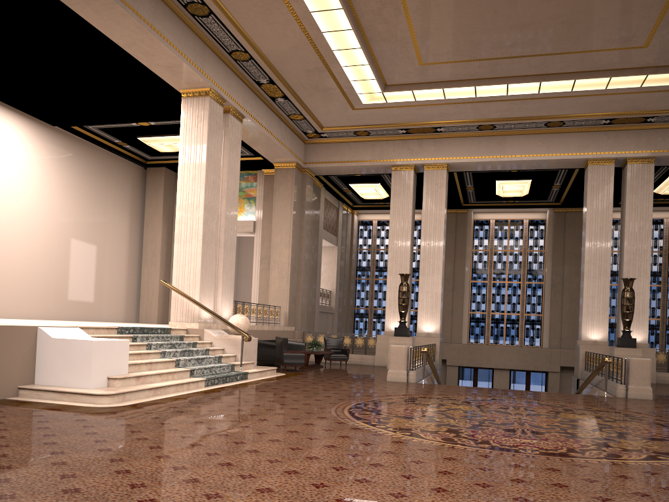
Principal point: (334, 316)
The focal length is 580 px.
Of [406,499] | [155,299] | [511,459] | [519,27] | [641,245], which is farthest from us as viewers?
[155,299]

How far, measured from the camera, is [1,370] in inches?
296

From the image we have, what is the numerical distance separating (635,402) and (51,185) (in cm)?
1539

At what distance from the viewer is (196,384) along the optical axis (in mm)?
9700

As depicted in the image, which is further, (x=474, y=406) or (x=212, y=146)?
(x=212, y=146)

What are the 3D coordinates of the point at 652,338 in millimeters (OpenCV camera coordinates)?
(12604, 863, 22778)

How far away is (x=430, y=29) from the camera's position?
11996 mm

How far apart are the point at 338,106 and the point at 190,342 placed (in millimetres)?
8321

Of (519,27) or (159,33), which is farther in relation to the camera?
(519,27)

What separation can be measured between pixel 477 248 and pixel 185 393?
60.0ft

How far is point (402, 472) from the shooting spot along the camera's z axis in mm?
4647

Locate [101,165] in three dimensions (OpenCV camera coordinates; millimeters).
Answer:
(-7266, -4721, 17957)

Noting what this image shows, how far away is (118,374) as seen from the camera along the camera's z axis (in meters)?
8.40

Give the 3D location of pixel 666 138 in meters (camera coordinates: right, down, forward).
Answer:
(9.26, -4.99, 16.07)

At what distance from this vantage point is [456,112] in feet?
53.0

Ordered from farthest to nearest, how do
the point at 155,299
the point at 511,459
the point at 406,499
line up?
the point at 155,299
the point at 511,459
the point at 406,499

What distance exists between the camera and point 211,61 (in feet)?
41.7

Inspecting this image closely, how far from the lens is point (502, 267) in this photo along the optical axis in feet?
80.1

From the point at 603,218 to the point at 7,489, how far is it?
657 inches

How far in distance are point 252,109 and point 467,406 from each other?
9.89 metres

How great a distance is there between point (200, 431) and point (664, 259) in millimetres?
22390

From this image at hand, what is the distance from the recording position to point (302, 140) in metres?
18.7

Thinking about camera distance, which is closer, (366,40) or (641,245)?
(366,40)
